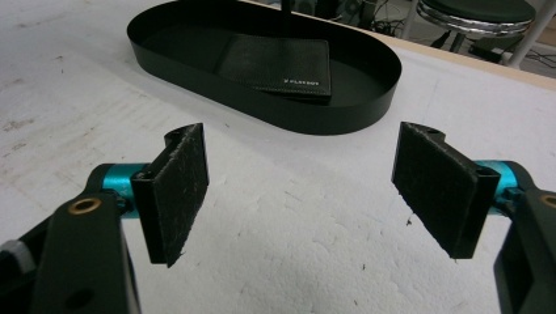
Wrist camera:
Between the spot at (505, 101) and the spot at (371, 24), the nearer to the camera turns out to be the spot at (505, 101).
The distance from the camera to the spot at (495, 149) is 22.9 cm.
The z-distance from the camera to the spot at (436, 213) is 8.6 cm.
